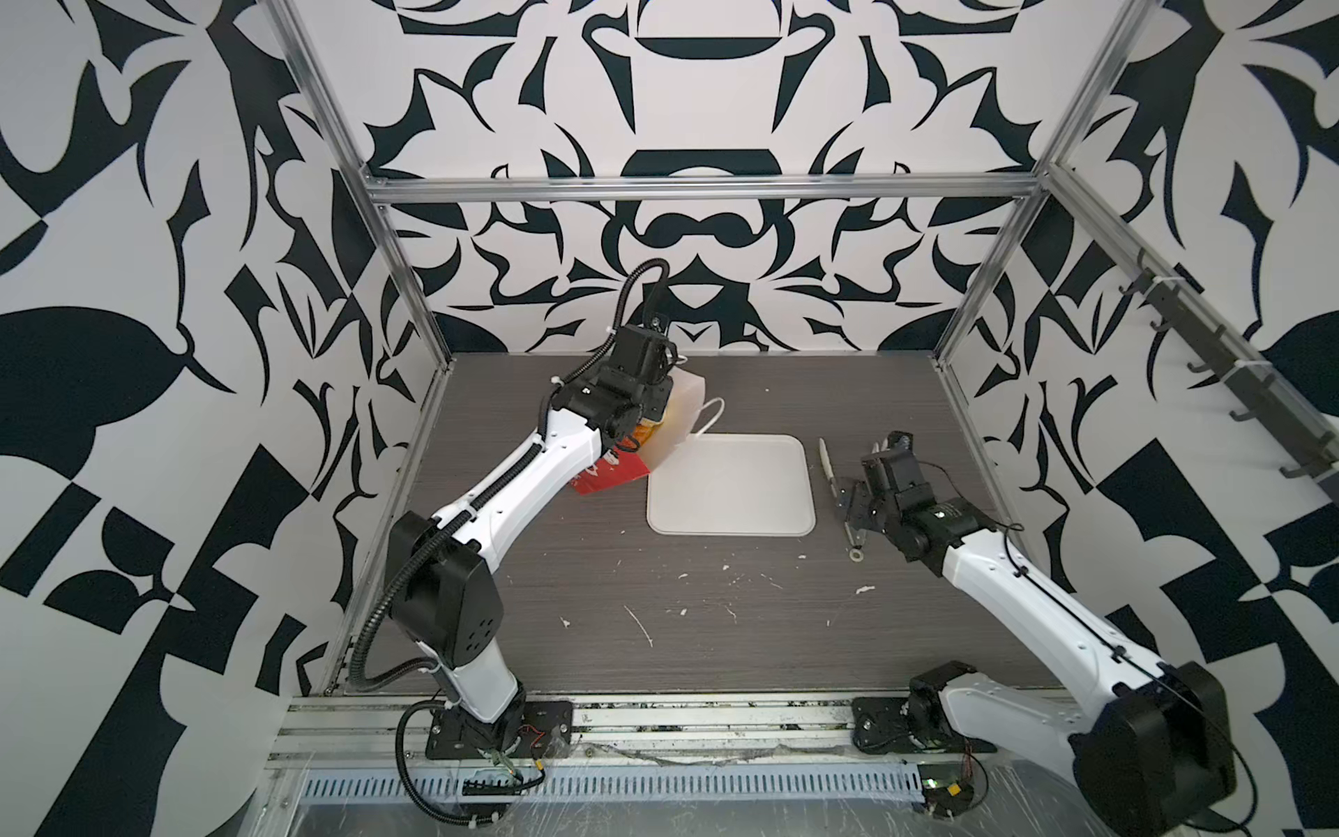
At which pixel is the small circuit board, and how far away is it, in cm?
(947, 790), 71.1 cm
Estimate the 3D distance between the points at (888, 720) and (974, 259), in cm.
88.3
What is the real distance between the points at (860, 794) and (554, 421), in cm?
64.3
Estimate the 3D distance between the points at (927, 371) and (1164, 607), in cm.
62.7
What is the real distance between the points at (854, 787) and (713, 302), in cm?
89.0
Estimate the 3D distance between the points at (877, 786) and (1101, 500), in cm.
54.2
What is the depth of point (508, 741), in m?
0.68
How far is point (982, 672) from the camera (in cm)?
65.2
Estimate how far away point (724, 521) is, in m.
0.95
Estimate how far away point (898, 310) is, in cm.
118.6
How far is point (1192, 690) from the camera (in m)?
0.41
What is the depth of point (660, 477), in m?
1.00
